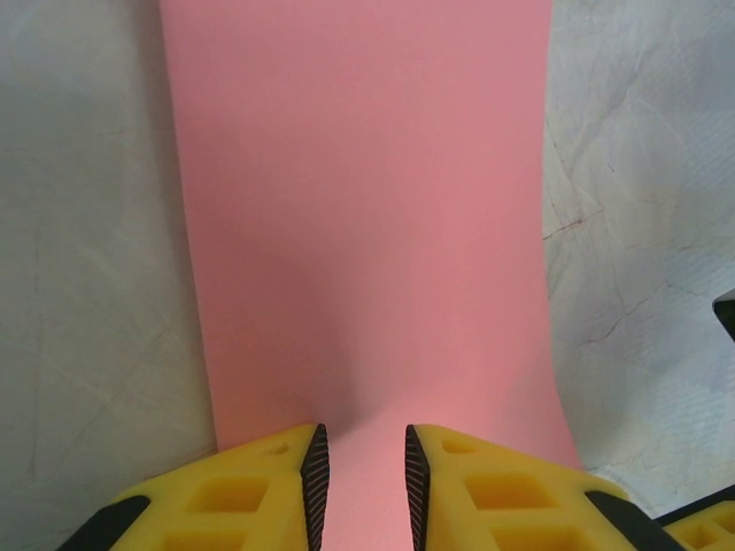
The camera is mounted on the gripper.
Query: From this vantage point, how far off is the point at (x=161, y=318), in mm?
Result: 71 millimeters, roughly.
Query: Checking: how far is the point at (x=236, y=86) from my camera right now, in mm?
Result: Approximately 71 millimeters.
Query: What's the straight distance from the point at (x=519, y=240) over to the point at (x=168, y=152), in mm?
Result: It's about 92 millimeters.
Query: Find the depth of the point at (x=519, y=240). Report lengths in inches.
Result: The point at (x=519, y=240) sits about 4.9 inches away.
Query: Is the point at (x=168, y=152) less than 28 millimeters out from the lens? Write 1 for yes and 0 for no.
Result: 0
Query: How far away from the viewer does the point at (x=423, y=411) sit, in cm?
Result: I'd say 11.3 centimeters.
